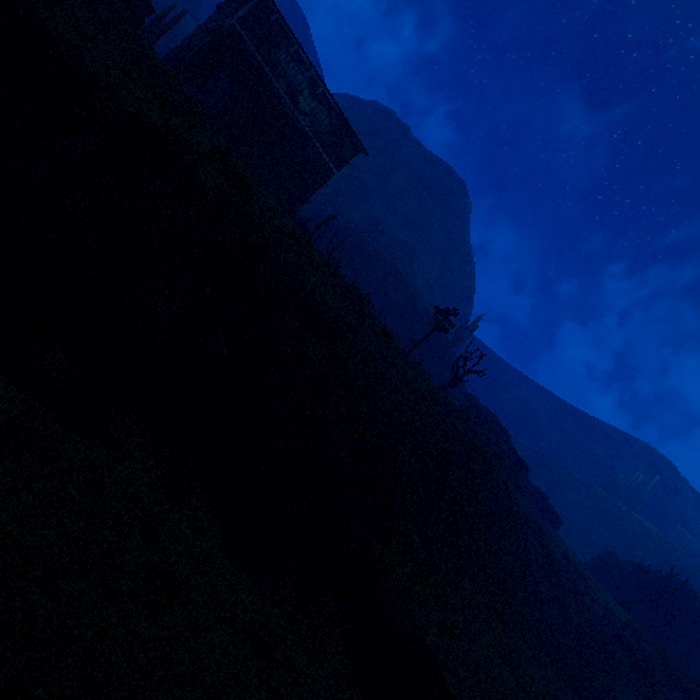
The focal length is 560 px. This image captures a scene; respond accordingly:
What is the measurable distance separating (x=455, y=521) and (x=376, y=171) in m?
52.6

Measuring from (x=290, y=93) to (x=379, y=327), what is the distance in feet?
48.9

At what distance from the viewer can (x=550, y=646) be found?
28.4 m

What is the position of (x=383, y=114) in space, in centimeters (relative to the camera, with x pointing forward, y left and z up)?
(7723, -444, 3319)

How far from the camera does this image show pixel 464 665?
517 inches

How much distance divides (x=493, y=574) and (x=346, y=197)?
47.0 m

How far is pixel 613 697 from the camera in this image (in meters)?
28.3

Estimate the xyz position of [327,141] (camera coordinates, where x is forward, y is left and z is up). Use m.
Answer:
(30.71, 1.36, 11.83)

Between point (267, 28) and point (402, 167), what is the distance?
1710 inches

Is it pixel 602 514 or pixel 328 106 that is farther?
pixel 602 514

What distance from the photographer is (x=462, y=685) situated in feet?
40.0

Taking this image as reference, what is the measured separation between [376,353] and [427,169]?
207 ft

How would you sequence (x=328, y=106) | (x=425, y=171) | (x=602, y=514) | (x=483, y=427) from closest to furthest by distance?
(x=328, y=106), (x=483, y=427), (x=602, y=514), (x=425, y=171)

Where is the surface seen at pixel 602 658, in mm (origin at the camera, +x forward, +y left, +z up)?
(29933, -11665, -14404)

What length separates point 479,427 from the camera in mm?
38171

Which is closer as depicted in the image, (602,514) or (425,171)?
(602,514)

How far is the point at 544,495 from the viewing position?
146ft

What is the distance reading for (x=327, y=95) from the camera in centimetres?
2955

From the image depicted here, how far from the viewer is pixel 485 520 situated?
2131 centimetres

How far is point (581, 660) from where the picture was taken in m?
29.1

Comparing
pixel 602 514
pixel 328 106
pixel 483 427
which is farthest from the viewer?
pixel 602 514

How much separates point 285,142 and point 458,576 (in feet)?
73.5
